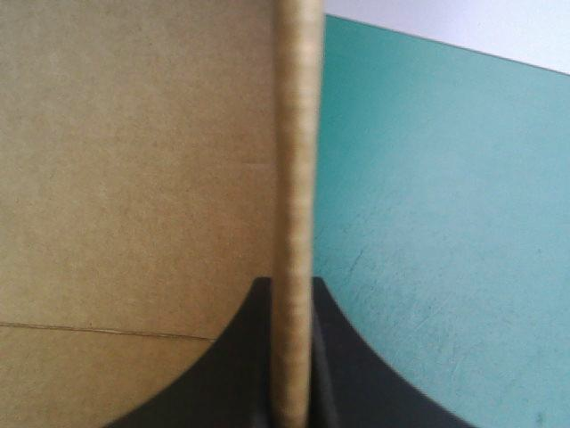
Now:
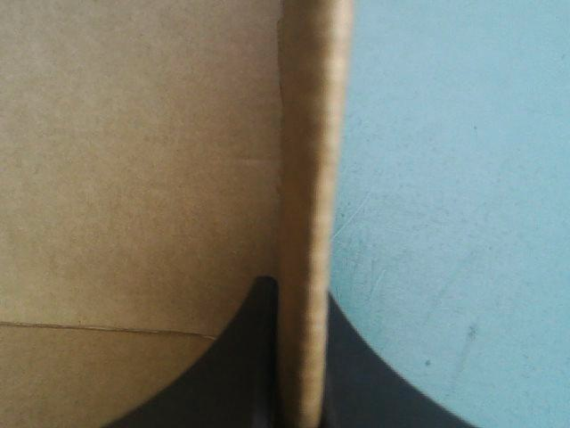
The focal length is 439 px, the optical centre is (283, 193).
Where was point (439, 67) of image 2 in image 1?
[507, 200]
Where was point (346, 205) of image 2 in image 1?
[431, 298]
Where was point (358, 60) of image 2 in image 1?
[443, 190]
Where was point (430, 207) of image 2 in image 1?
[502, 306]
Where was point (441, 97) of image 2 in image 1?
[509, 222]
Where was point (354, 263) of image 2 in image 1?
[437, 345]
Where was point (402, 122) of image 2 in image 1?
[477, 238]
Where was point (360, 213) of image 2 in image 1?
[442, 305]
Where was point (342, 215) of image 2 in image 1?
[428, 305]
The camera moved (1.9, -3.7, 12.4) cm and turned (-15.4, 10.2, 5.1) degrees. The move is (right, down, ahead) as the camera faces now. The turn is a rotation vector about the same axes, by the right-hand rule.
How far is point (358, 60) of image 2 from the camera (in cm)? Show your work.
Match in image 1: (443, 190)
Lens distortion: small
Corrected for the turn = (443, 190) rotated by (15.4, -10.2, -5.1) degrees = (357, 61)
Disparity in x = 357 - 358 = -1 px, too small to triangulate
Depth ~ 33.8 cm
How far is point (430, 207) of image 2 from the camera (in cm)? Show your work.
Match in image 1: (502, 306)
Lens distortion: small
Corrected for the turn = (502, 306) rotated by (15.4, -10.2, -5.1) degrees = (410, 167)
Disparity in y = 167 - 207 = -40 px
Pixels from centre = 167 - 193 = -26 px
Depth = (focal length * move down - pixels from centre * move ahead) / disparity = (439 * (-3.7) - (-26) * 12.4) / (-40) = (-1624.3 - (-322.4)) / (-40) = -1301.9 / (-40) = 32.5 cm
